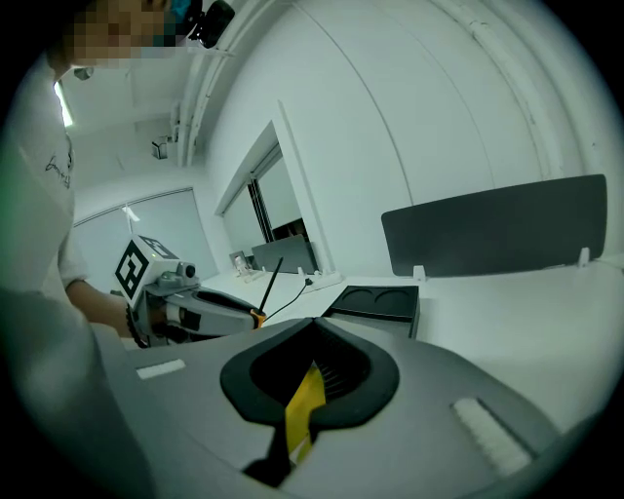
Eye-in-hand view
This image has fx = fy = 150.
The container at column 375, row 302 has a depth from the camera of 12.5 inches.
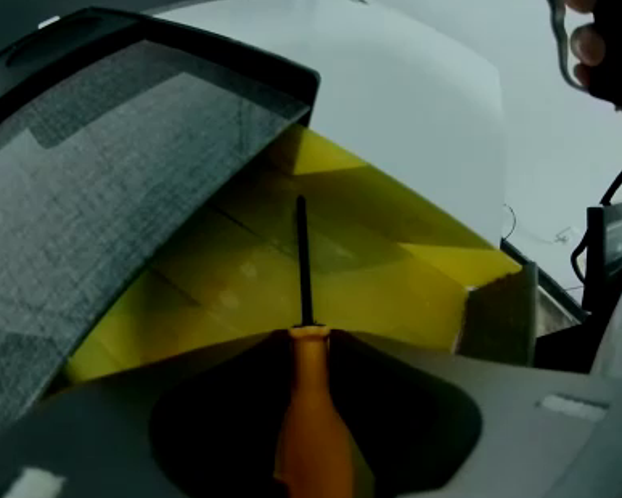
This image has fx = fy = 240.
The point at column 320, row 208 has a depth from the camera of 6.1 inches.
